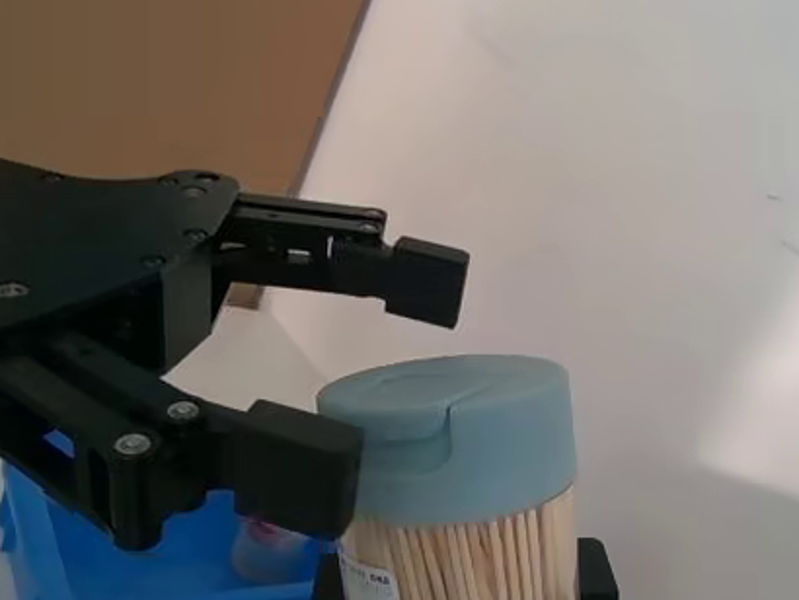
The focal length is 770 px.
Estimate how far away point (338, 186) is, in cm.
90.4
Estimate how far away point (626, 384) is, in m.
0.555
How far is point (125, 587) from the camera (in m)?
0.487
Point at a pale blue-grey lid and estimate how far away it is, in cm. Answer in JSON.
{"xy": [478, 443], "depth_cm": 12.6}
